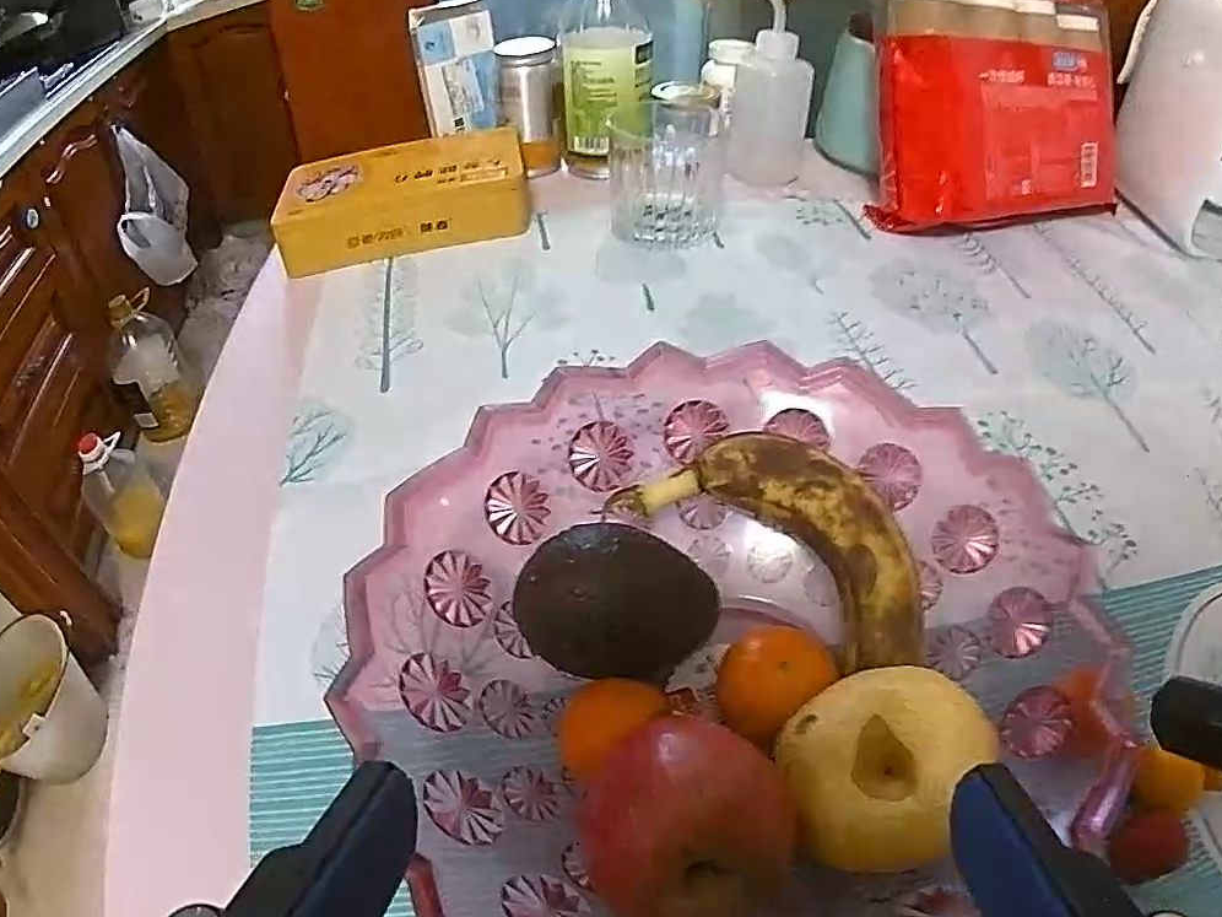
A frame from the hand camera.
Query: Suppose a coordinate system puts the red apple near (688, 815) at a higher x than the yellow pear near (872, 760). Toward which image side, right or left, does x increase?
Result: left
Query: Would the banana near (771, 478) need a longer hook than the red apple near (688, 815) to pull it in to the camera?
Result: yes
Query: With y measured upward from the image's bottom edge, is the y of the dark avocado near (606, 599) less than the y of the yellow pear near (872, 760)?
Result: no
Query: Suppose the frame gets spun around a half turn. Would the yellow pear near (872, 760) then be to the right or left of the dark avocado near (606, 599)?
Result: left
